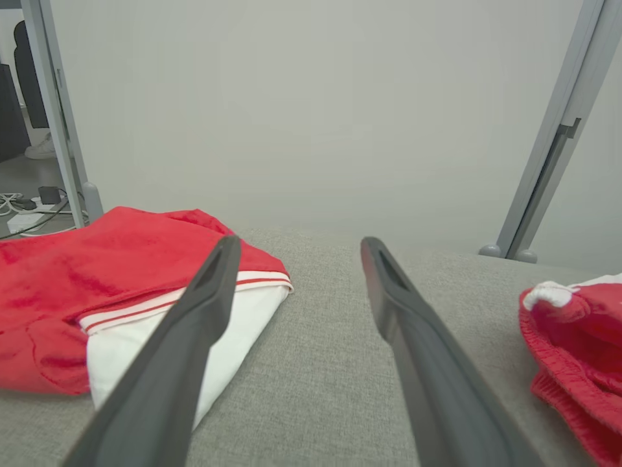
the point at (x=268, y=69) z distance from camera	59.2 cm
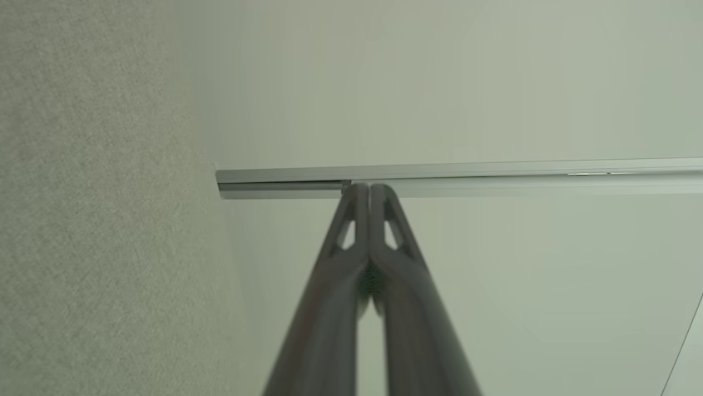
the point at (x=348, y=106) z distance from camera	69.0 cm
